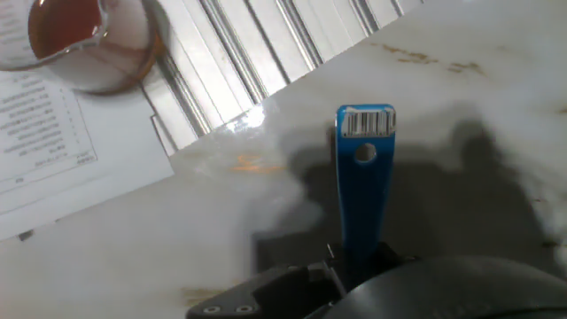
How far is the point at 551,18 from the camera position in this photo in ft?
0.905

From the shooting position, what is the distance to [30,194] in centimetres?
27.2

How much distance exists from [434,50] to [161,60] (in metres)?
0.185

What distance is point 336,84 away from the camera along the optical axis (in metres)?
0.274

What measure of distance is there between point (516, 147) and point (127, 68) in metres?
0.264

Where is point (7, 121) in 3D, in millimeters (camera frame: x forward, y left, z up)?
(267, 187, 26)

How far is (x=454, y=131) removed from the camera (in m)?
0.280

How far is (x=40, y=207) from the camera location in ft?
0.897

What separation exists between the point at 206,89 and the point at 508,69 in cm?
20.7

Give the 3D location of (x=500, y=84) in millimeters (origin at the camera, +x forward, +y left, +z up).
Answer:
(278, -146, 53)

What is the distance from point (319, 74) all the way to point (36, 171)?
20.1 centimetres

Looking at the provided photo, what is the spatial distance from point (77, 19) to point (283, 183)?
0.551 ft

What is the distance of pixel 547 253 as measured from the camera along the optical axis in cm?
28.9

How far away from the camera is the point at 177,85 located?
10.64 inches

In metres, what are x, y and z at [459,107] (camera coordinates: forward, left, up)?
(0.279, -0.118, 0.037)

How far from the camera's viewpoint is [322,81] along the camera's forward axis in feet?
0.899

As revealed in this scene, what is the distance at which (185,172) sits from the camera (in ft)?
0.903

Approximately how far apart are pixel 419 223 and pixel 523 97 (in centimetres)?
11.3
